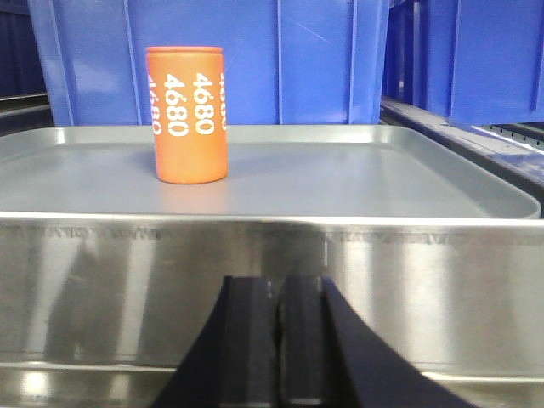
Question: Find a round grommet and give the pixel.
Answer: Not found

Question: Depth reading at the orange capacitor?
Answer: 24.6 cm

